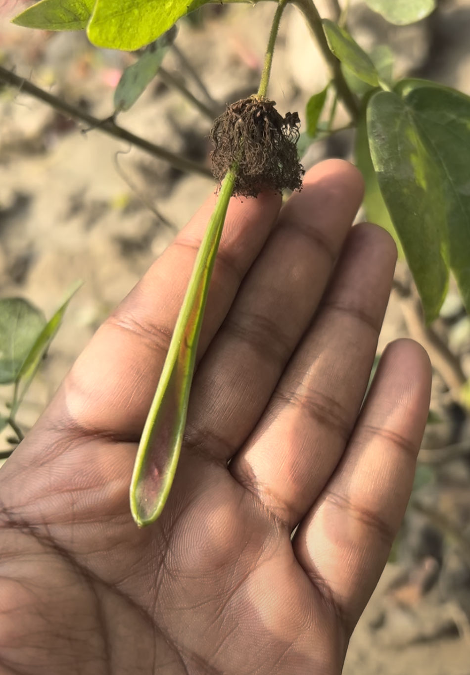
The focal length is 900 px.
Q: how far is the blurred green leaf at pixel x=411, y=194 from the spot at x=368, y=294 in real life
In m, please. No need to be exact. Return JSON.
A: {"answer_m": 0.06}
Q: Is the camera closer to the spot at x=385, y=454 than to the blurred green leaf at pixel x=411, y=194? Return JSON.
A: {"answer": false}
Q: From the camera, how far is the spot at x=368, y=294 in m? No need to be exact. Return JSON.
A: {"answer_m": 0.30}
